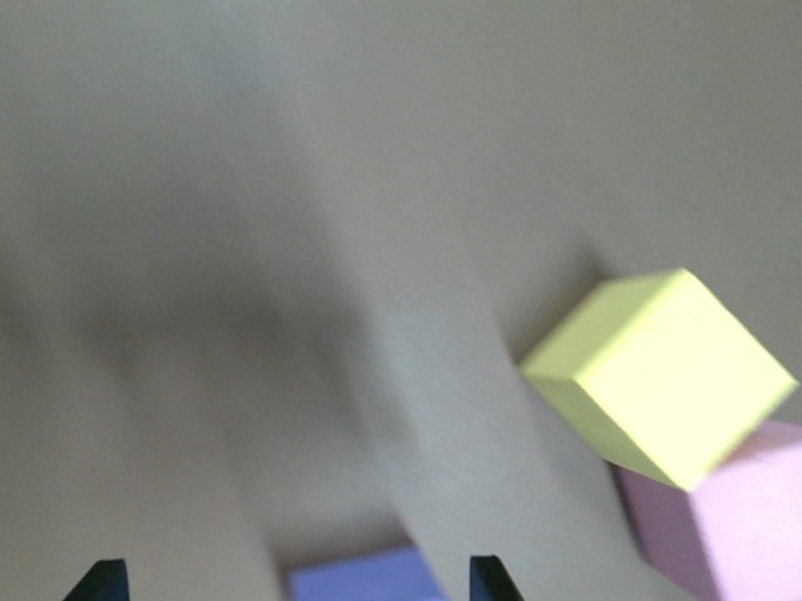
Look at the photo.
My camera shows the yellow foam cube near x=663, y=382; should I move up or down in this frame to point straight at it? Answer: up
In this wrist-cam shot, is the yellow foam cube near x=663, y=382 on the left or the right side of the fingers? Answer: right
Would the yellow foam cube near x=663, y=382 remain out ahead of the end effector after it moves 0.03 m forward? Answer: yes
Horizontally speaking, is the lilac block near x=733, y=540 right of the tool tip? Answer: yes
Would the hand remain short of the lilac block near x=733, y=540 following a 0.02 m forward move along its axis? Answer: yes
